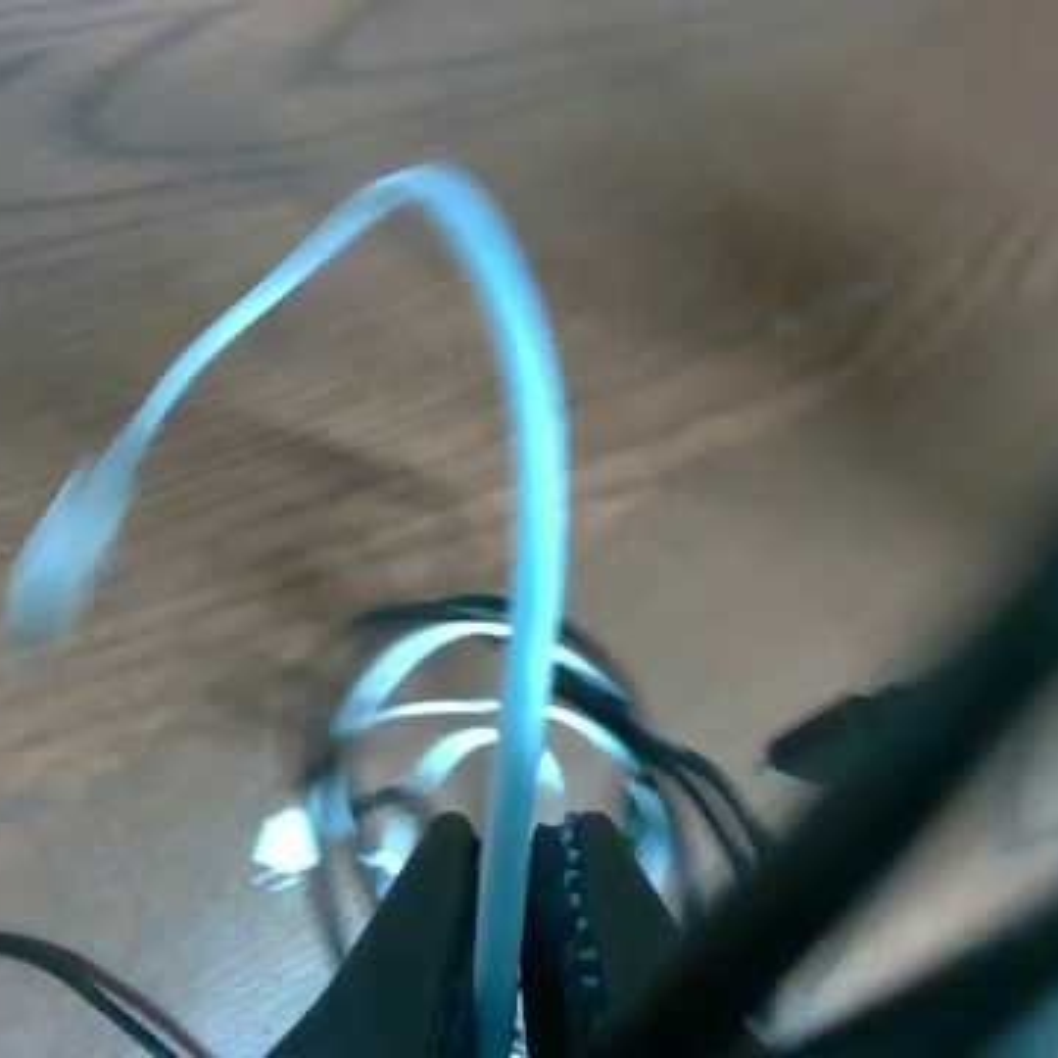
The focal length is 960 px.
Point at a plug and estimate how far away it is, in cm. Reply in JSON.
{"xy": [69, 542], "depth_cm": 35.7}
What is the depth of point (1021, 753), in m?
0.445
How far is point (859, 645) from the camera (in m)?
0.437
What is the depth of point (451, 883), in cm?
7.3
